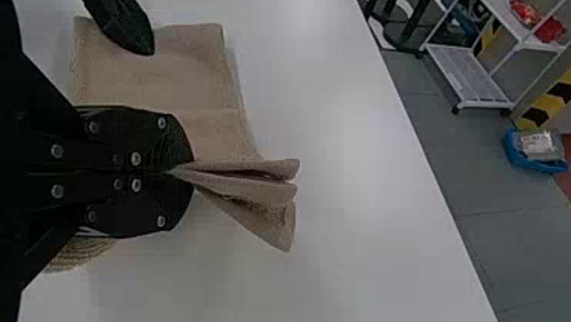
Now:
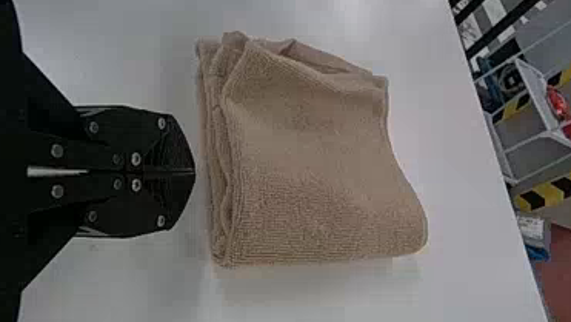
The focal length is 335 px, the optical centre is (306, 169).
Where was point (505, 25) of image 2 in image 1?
out of view
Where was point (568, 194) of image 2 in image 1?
[568, 98]
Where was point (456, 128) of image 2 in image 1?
[338, 56]
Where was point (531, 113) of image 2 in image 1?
[504, 31]
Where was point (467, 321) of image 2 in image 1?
[343, 201]
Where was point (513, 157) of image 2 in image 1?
[503, 81]
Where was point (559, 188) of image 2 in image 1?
[557, 96]
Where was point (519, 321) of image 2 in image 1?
[404, 193]
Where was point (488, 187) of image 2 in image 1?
[375, 95]
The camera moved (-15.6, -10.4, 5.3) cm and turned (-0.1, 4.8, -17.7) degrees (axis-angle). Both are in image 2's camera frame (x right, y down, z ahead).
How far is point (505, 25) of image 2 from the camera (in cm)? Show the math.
In image 1: out of view, so can't triangulate
Estimated depth ≈ 187.6 cm
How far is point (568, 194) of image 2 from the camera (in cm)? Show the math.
In image 1: (568, 98)
Lens distortion: small
Corrected for the turn = (568, 98) rotated by (0.1, -4.8, 17.7) degrees = (534, 176)
Disparity in x = 534 - 568 = -34 px
Pixels from centre = 534 - 306 = 228 px
Depth = (focal length · move right - pixels from centre · move ahead) / disparity = (335 · (-15.6) - 228 · 5.3) / (-34) = (-5226 - 1208.4) / (-34) = -6434.4 / (-34) = 189.2 cm
